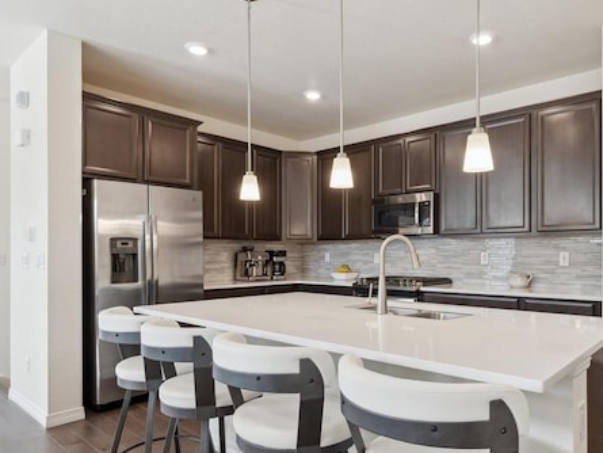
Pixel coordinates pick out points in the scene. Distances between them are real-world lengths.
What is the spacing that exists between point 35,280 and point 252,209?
2.29 m

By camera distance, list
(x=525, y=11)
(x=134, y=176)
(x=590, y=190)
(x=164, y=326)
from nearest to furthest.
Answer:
(x=164, y=326), (x=525, y=11), (x=590, y=190), (x=134, y=176)

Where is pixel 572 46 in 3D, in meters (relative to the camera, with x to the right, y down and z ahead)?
(1.99, -1.32, 3.26)

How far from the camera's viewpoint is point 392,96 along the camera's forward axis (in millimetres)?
4497

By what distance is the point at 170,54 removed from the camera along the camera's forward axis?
3699 mm

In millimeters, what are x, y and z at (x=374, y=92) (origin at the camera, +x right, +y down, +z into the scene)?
(703, -1262, 4400)

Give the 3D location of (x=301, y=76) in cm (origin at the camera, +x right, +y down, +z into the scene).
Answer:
(1, -128, 405)

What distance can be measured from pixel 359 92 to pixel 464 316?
2816 mm

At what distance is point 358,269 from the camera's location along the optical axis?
5.51 m

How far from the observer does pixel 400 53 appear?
3521mm

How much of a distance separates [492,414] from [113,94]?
4.50 metres

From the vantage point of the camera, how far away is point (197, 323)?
2.25m

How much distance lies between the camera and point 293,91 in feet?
14.5

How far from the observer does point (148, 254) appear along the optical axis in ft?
12.7

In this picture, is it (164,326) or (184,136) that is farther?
(184,136)

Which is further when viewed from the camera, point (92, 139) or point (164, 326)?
point (92, 139)

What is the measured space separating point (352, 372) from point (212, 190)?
13.1ft

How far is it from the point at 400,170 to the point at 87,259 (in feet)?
9.66

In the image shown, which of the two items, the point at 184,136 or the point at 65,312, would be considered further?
the point at 184,136

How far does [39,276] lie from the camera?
349cm

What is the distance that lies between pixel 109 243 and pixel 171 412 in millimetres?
2018

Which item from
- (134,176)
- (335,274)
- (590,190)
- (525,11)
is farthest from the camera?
(335,274)

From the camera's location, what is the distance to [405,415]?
39.6 inches
